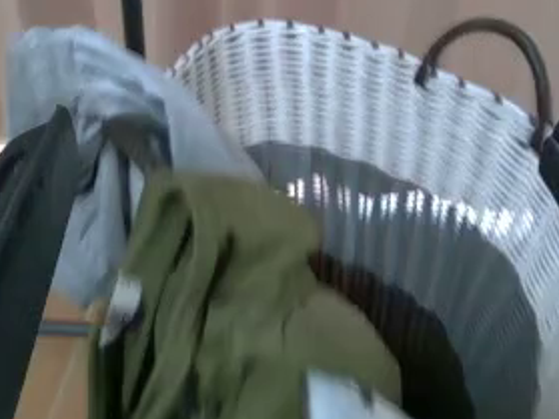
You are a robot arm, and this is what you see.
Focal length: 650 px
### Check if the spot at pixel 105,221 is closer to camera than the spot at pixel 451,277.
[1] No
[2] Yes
2

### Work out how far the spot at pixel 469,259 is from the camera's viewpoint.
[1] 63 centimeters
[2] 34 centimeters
1

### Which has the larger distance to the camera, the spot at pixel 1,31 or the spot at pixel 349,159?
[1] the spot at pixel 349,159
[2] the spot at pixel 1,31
2

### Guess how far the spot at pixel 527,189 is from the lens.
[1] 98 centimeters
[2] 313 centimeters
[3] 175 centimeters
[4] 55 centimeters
4

